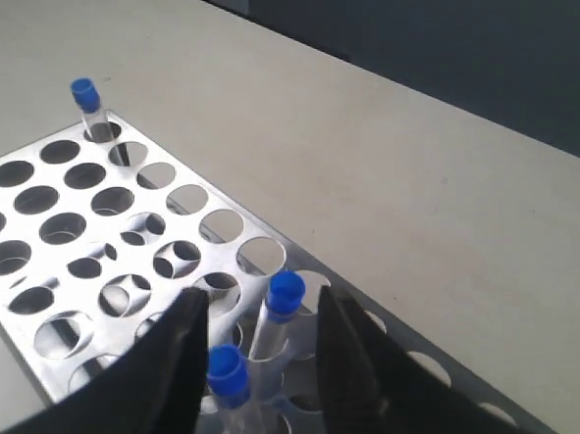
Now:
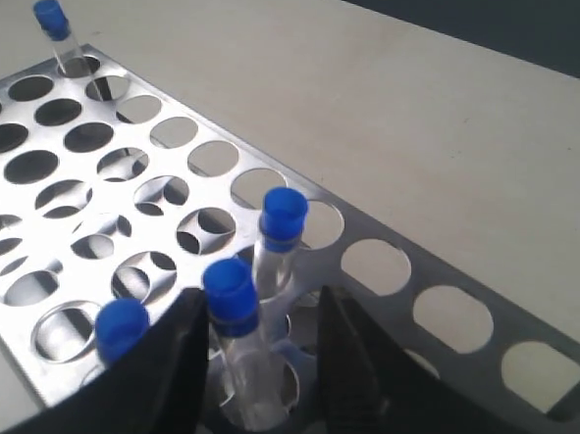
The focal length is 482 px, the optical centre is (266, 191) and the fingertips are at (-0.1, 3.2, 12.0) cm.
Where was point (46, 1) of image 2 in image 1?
[82, 80]
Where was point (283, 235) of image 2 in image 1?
[283, 311]
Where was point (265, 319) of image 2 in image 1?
[261, 379]
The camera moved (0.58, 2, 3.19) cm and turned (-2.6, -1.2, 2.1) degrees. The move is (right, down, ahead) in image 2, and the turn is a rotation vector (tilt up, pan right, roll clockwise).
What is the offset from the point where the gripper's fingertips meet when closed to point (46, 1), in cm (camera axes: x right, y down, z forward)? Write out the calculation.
In image 1: (82, 80)
Lens distortion: small
Corrected for the turn = (82, 80) rotated by (2.6, 1.2, -2.1) degrees = (87, 64)
Parallax in y = 64 - 1 = 63 px
Pixels from centre = 64 - 191 = -127 px
Depth = (focal length × move down - pixels from centre × move ahead) / parallax = (482 × 2 - (-127) × 3.19) / 63 = (964 - (-405.13)) / 63 = 1369.13 / 63 = 21.7 cm
Right of the camera = (x - centre x) × depth / focal length = (46 - 266) × 21.7 / 482 = -9.9 cm
Down from the camera = (y - centre y) × depth / focal length = (1 - 191) × 21.7 / 482 = -8.6 cm
From the fingertips = (right, down, depth) - fingertips = (-9.9, -8.6, 21.7) - (-0.1, 3.2, 12.0) = (-9.8, -11.8, 9.7) cm
Between the fingers? no
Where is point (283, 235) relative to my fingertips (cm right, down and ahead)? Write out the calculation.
In image 1: (283, 311)
Lens distortion: small
Corrected for the turn = (283, 311) rotated by (2.6, 1.2, -2.1) degrees = (297, 287)
Parallax in y = 287 - 235 = 52 px
Pixels from centre = 287 - 191 = 96 px
Depth = (focal length × move down - pixels from centre × move ahead) / parallax = (482 × 2 - 96 × 3.19) / 52 = (964 - 306.24) / 52 = 657.76 / 52 = 12.6 cm
Right of the camera = (x - centre x) × depth / focal length = (283 - 266) × 12.6 / 482 = 0.4 cm
Down from the camera = (y - centre y) × depth / focal length = (235 - 191) × 12.6 / 482 = 1.2 cm
From the fingertips = (right, down, depth) - fingertips = (0.4, 1.2, 12.6) - (-0.1, 3.2, 12.0) = (0.5, -2.0, 0.6) cm
Between the fingers? maybe
